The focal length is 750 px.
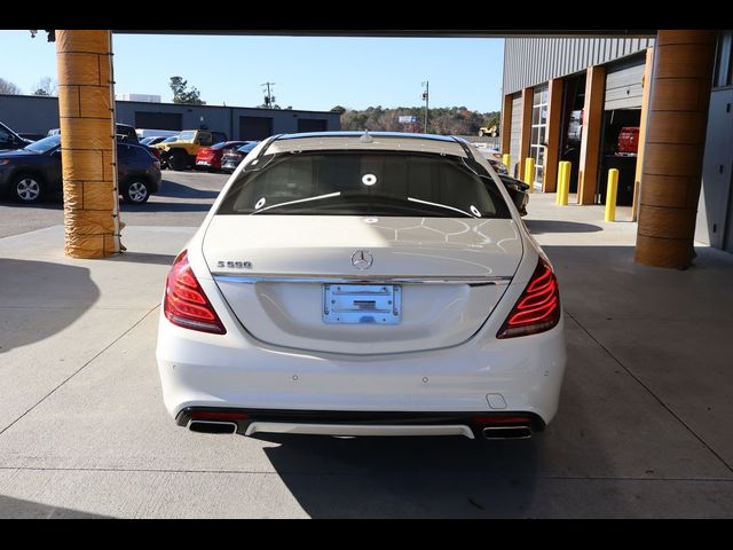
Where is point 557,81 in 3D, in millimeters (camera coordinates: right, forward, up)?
(5588, 21969, 5655)

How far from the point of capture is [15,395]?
14.9 feet

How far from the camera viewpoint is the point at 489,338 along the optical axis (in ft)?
10.1

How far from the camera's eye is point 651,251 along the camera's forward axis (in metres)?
9.53

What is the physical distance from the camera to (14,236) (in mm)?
11148

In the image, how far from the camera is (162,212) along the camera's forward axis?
15695 mm

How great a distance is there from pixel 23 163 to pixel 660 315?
13.8 meters

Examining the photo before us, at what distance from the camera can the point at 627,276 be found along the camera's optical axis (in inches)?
347

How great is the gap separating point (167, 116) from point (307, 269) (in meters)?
54.4

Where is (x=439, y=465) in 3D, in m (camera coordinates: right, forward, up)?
(0.36, 3.76, -0.96)

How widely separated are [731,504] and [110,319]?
4.95 m

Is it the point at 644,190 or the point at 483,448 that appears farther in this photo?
the point at 644,190

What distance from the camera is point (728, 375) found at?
5176 mm

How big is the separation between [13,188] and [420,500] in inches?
591

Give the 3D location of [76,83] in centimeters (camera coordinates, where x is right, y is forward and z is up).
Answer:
(-342, 882, 226)

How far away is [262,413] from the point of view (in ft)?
9.95

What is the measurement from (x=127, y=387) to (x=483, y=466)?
7.56ft

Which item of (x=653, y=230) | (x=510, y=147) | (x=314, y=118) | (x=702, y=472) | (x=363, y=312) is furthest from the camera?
(x=314, y=118)

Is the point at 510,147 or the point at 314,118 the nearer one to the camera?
the point at 510,147

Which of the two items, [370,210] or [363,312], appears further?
[370,210]

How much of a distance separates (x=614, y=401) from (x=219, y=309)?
2697mm

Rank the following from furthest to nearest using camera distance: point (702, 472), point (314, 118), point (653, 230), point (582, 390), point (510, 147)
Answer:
point (314, 118)
point (510, 147)
point (653, 230)
point (582, 390)
point (702, 472)

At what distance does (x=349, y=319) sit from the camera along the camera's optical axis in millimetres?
3082
